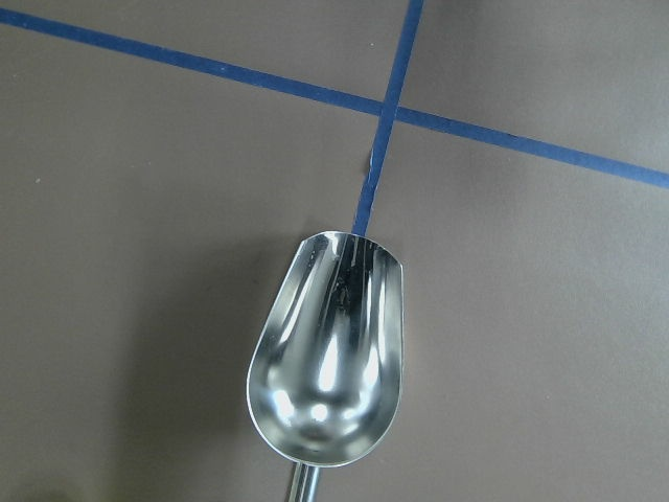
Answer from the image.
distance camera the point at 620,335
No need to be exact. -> 0.35 metres
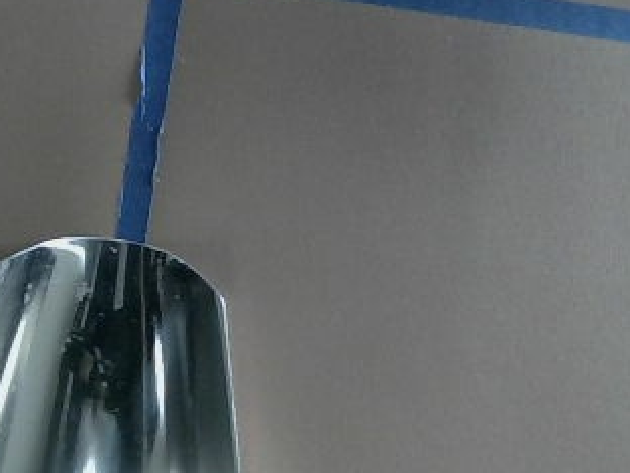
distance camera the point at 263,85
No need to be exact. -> 0.30 metres
